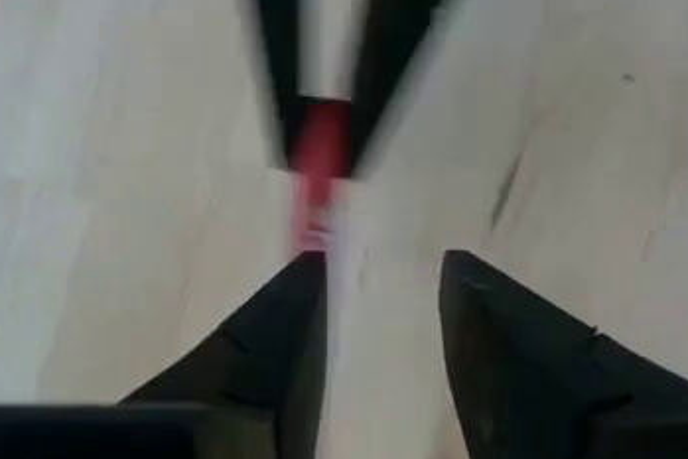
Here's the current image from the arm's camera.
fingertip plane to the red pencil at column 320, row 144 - 0.020 m
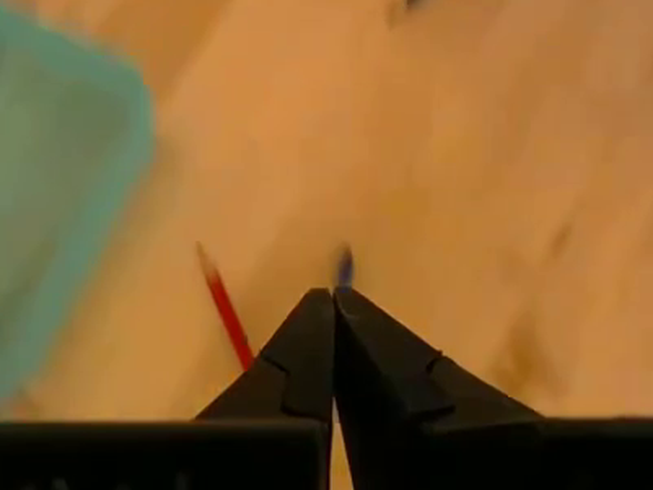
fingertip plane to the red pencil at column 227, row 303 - 0.164 m
